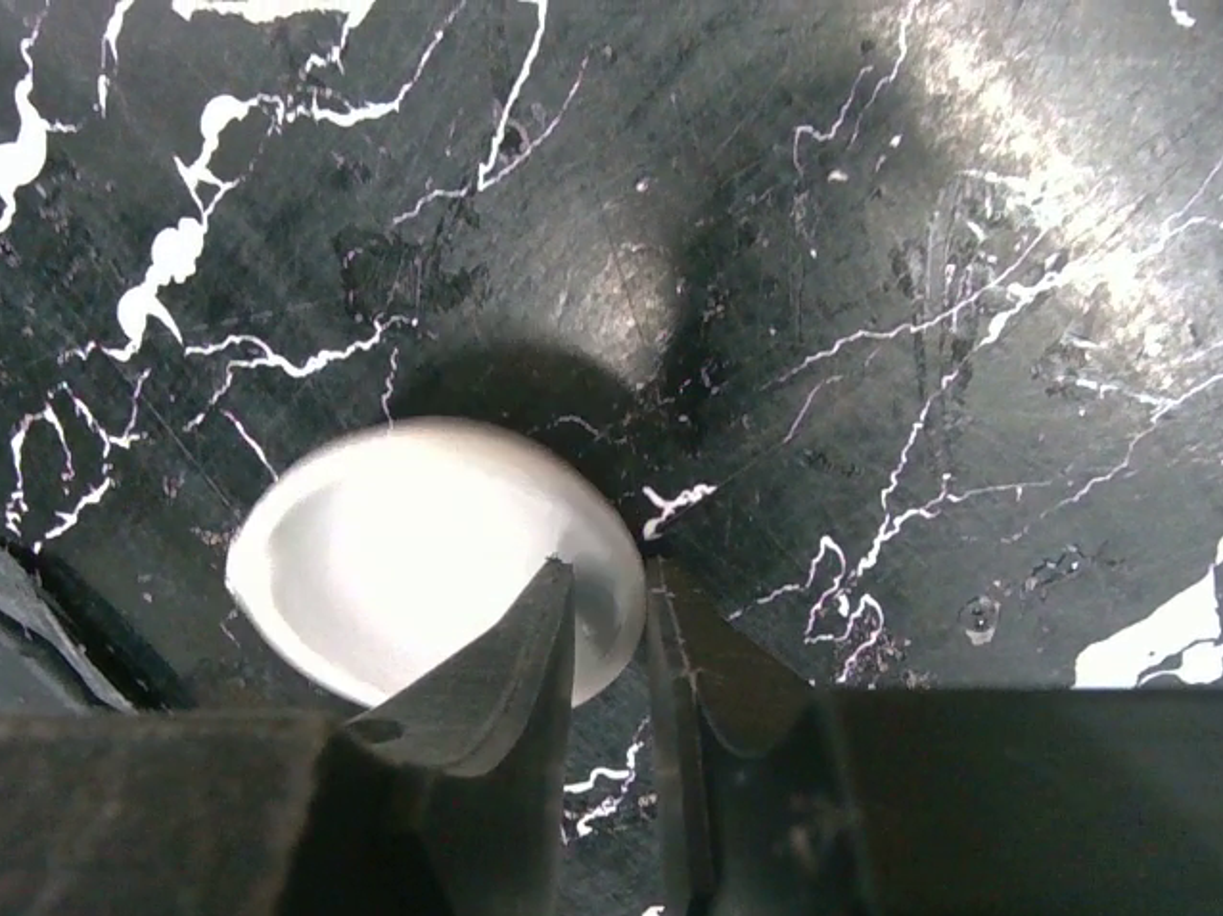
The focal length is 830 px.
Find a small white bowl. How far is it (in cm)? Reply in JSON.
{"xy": [397, 537], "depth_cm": 15.4}
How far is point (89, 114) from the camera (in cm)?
14.4
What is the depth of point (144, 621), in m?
0.19
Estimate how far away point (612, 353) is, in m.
0.14
